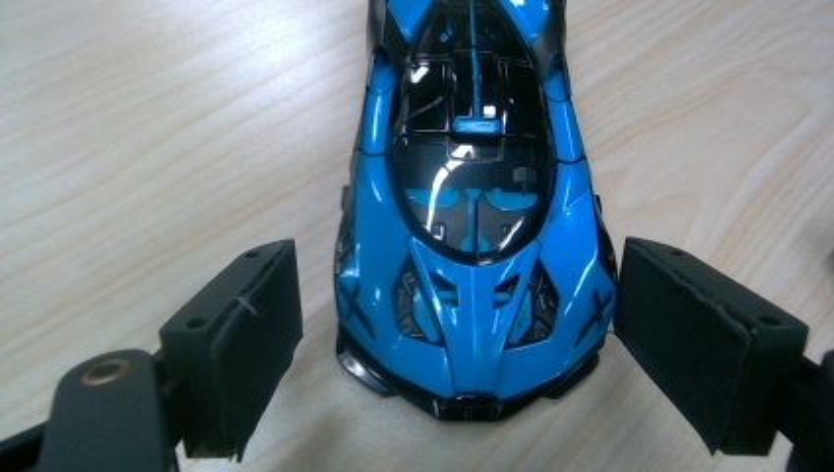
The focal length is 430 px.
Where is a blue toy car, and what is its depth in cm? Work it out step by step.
Pixel: (476, 270)
Edge pixels: (343, 209), (598, 209)
Span in the image = 598 − 343 = 255 px
True span ≈ 6.4 cm
Distance = focal length × true span / span in the image = 430 × 6.4 / 255 = 10.8 cm
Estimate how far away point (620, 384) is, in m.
0.113
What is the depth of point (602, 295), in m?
0.095
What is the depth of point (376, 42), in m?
0.133
